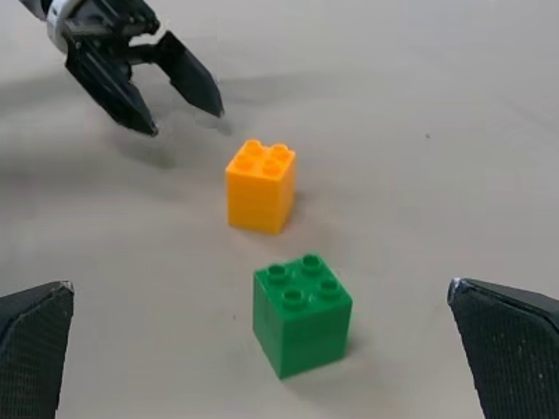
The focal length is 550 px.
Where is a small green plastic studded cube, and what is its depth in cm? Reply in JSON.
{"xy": [302, 302], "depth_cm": 21.0}
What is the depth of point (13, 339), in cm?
7.3
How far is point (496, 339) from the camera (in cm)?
8.6
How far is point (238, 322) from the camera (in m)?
0.251
